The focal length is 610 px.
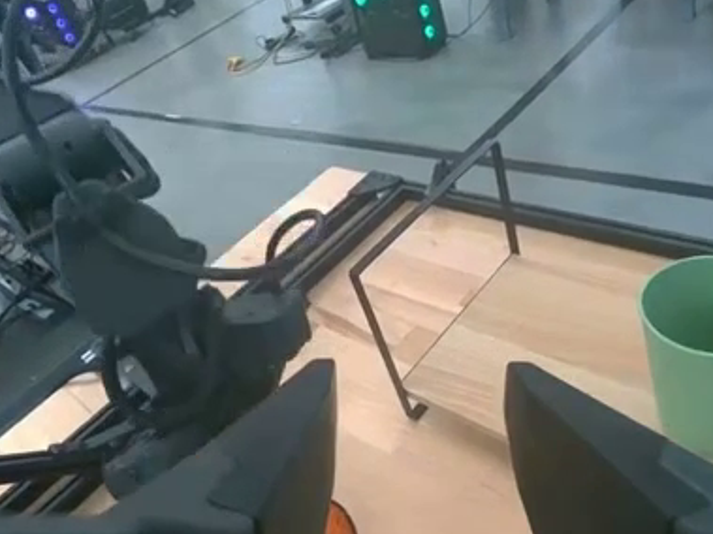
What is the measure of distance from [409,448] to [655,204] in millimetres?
1783

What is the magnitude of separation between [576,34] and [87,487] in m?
3.36

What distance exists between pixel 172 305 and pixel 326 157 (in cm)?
273.8

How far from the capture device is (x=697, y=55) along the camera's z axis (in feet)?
8.83

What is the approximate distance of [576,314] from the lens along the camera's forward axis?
0.55m

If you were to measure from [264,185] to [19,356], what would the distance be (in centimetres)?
129.9

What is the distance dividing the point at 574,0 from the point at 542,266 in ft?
11.84

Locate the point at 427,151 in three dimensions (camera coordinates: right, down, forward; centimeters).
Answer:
(32.4, -52.2, 277.3)

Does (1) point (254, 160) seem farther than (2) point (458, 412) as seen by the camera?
Yes

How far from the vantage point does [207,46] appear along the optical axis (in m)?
5.24

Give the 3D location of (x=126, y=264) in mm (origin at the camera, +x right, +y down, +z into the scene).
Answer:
(-120, -1, 322)

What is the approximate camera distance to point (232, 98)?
13.625 feet

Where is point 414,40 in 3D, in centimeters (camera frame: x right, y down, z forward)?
(36.1, -139.9, 379.7)

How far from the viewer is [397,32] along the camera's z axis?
12.676 feet

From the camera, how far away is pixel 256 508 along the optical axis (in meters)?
0.06

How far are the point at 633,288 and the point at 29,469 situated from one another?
1.917ft

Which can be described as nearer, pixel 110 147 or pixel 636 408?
pixel 110 147

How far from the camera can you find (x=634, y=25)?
3.14 meters

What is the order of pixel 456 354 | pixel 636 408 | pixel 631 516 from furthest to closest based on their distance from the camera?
pixel 456 354, pixel 636 408, pixel 631 516

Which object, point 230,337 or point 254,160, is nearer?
point 230,337

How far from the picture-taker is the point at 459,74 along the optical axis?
3.33 metres

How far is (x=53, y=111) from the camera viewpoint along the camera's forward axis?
370 millimetres

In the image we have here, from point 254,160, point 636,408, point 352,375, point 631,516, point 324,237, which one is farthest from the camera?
point 254,160
